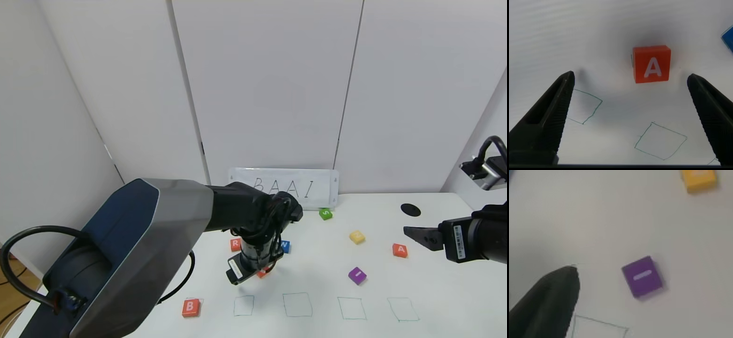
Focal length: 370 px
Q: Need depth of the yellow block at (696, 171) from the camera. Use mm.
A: ~367 millimetres.
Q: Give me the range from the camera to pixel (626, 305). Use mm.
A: ~360 millimetres.
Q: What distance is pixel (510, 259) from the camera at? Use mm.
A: ~392 millimetres.
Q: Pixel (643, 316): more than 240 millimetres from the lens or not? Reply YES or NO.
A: YES.
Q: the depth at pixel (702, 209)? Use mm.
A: ~373 millimetres.
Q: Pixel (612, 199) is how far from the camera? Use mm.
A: ~391 millimetres.
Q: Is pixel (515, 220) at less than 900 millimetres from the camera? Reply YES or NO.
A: YES.
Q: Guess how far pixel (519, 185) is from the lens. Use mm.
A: ~411 millimetres.
